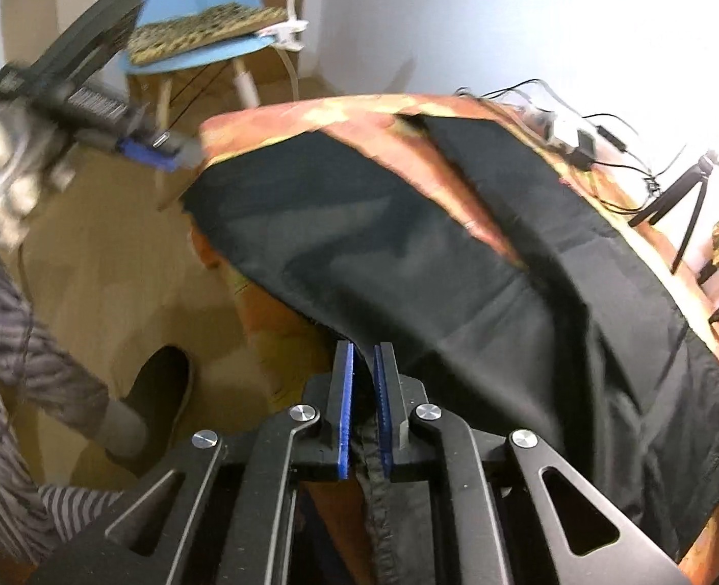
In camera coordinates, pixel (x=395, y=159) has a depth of 12.8 inches.
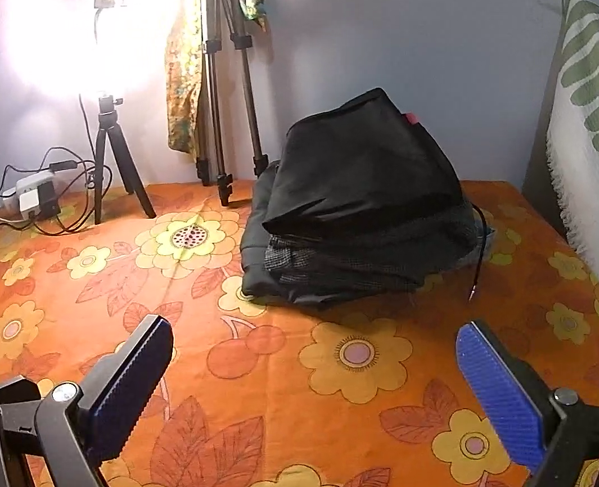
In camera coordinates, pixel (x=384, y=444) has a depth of 9.7 inches.
